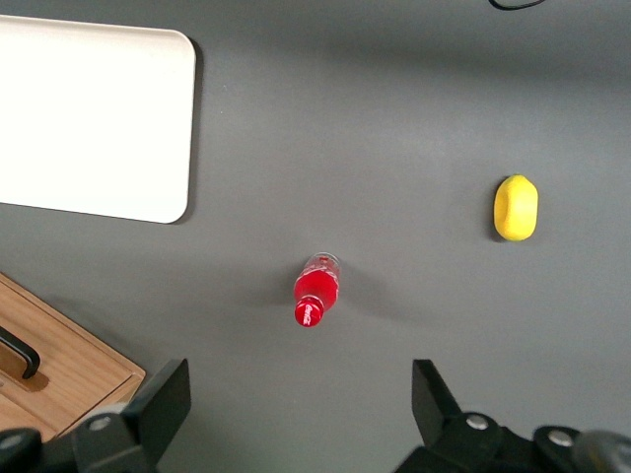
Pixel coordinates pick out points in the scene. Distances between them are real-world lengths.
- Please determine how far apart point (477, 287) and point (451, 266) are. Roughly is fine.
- 2 inches
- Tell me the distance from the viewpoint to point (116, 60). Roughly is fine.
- 21 inches
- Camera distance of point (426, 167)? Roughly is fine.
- 21 inches
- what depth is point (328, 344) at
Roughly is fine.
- 23 inches
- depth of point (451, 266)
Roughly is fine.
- 21 inches
